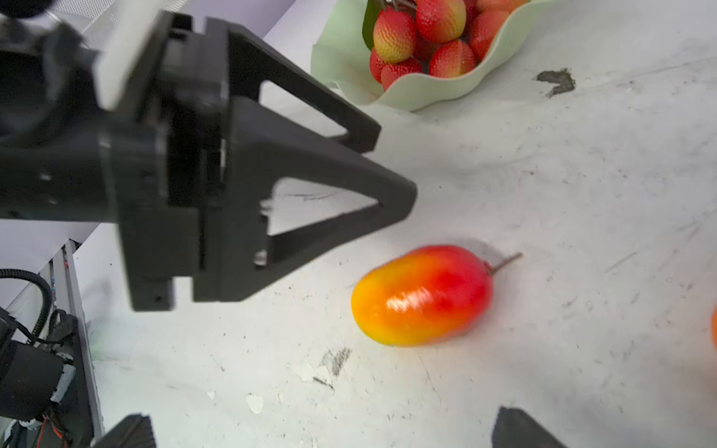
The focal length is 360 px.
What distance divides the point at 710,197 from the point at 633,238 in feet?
0.12

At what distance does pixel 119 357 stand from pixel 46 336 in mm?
163

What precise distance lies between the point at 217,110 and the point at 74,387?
0.39 m

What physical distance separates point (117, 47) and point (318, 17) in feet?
1.80

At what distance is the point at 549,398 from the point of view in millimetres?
185

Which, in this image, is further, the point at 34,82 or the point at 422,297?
the point at 422,297

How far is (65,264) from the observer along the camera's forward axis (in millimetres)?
546

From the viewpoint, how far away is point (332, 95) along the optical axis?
6.49 inches

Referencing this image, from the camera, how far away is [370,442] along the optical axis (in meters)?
0.21

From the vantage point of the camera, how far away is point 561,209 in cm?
23.3

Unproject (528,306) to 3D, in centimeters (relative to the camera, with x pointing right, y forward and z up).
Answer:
(9.1, 21.1, -4.2)

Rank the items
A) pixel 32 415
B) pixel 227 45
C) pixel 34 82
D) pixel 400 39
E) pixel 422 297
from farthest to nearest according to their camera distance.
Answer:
pixel 32 415 > pixel 400 39 > pixel 422 297 > pixel 227 45 > pixel 34 82

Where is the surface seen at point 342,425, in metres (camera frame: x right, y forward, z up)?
(-0.011, 0.219, -0.113)

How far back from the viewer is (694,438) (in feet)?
0.52

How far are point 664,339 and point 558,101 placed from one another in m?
0.16

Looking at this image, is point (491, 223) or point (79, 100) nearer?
point (79, 100)

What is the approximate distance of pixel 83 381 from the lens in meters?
0.35

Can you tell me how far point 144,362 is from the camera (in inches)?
12.83

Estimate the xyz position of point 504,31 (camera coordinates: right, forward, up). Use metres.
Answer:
(0.091, 0.243, 0.115)

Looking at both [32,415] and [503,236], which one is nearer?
[503,236]

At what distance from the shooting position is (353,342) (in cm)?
24.5

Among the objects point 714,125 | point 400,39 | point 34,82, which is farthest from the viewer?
point 400,39

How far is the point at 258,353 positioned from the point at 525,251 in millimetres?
197
